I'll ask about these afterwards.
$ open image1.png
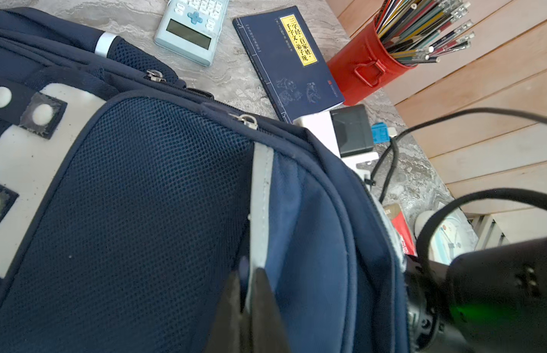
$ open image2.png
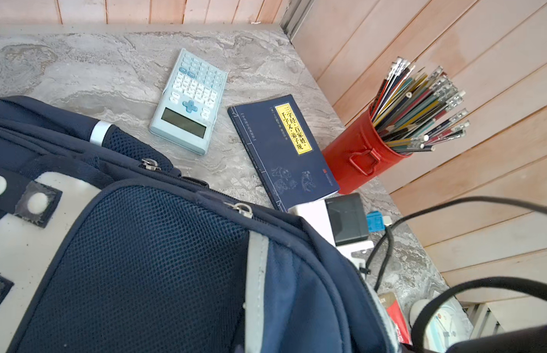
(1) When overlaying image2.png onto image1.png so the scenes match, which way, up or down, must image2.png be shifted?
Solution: up
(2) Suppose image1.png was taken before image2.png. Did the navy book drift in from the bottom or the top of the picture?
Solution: the top
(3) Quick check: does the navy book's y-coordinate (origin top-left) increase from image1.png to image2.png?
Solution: yes
